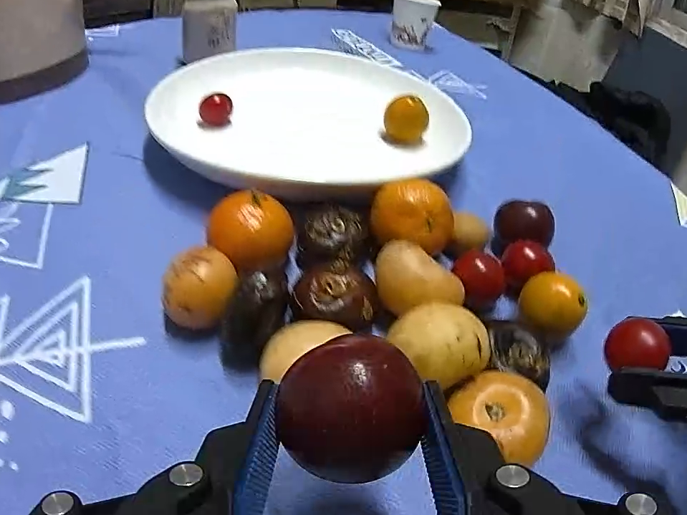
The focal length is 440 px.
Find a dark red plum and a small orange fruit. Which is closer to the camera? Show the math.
Dark red plum: pixel (349, 417), depth ≈ 9.6 cm
Small orange fruit: pixel (407, 119), depth ≈ 32.7 cm
Comparison: 9.6 < 32.7
Closer to the camera: dark red plum
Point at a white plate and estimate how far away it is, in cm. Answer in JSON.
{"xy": [306, 152], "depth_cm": 31.6}
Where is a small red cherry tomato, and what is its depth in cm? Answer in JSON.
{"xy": [215, 109], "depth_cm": 31.2}
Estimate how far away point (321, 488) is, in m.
0.155
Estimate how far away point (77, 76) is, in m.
0.418
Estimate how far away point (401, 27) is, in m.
0.580
